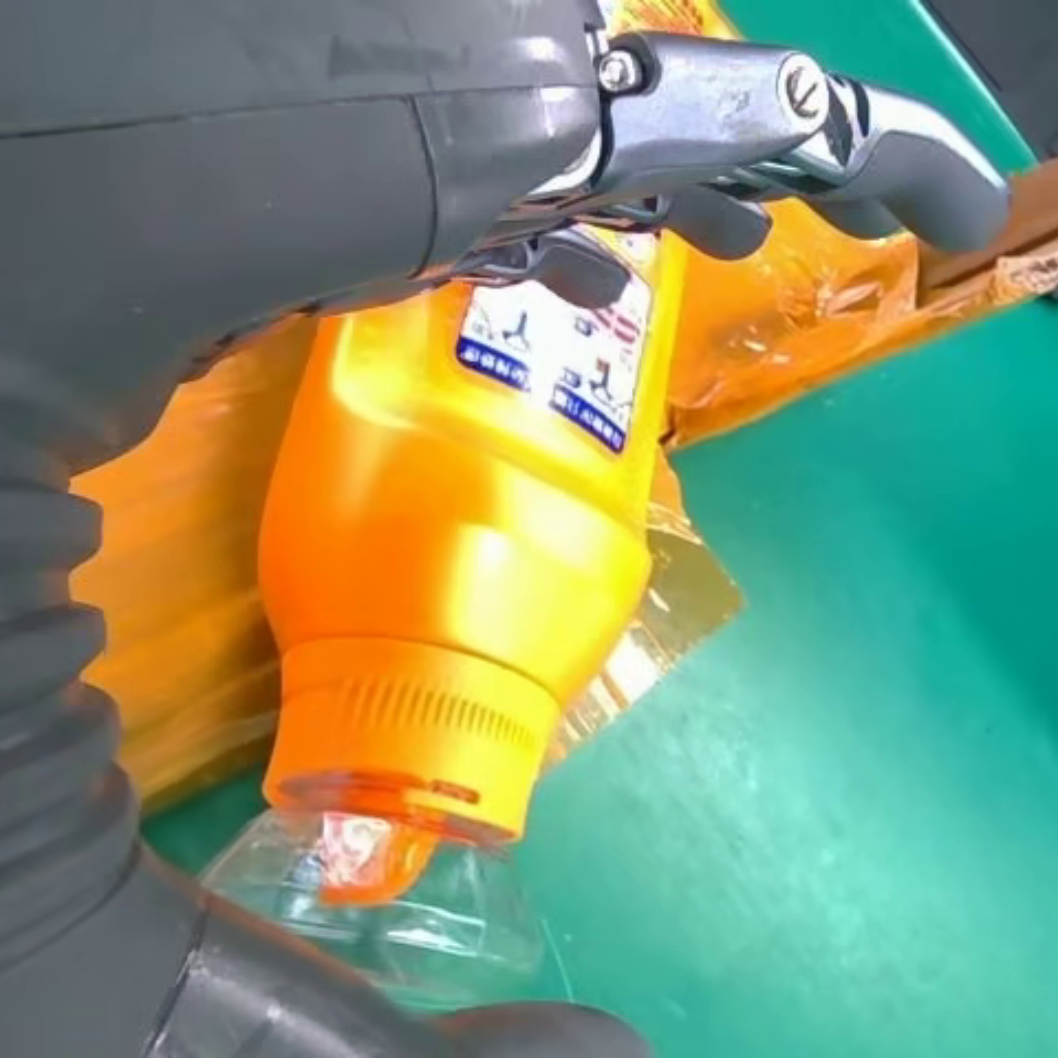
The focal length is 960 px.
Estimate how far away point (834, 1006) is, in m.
0.224
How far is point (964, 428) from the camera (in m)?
0.359
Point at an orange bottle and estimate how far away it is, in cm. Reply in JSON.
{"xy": [455, 508], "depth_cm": 15.3}
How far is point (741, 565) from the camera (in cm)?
26.2
